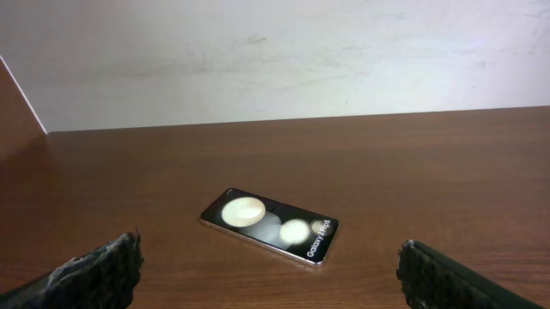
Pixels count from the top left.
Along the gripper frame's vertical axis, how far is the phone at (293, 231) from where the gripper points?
Down by 15.2 centimetres.
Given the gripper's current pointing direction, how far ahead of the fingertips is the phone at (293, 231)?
18.3 centimetres.
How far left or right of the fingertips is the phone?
Right by 2.1 centimetres.
